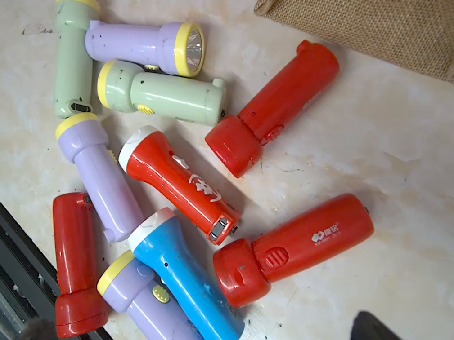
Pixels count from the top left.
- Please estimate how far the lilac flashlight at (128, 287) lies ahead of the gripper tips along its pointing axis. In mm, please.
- roughly 124 mm
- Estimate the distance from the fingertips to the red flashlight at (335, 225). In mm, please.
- roughly 161 mm
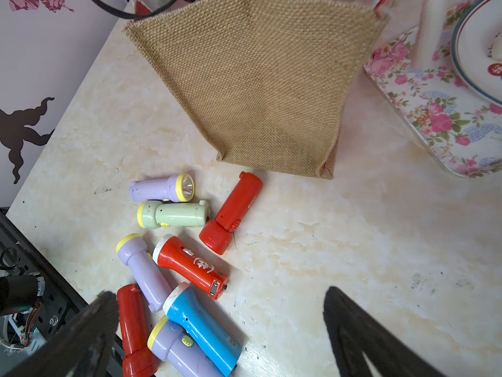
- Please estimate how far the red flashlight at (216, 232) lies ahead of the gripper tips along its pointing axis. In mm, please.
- roughly 183 mm
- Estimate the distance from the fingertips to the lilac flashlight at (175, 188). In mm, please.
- roughly 269 mm
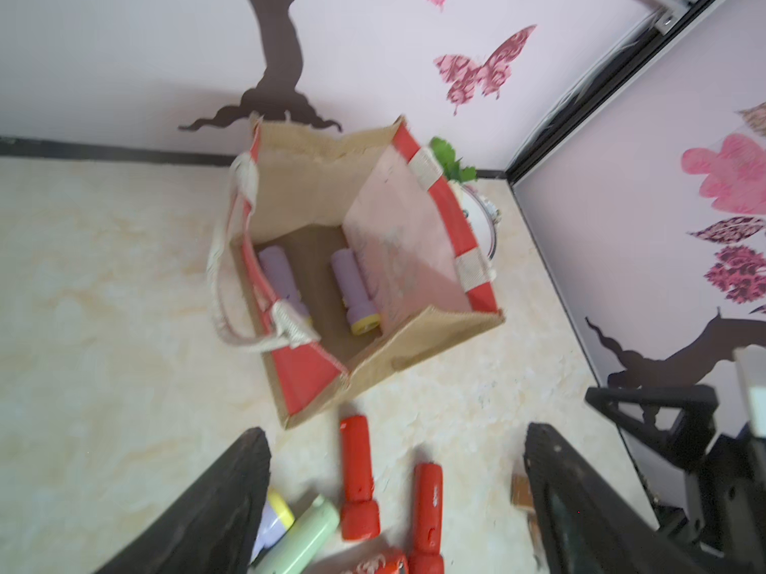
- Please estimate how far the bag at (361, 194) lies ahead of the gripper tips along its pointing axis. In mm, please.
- roughly 423 mm
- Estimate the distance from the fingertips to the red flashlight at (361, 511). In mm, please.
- roughly 370 mm
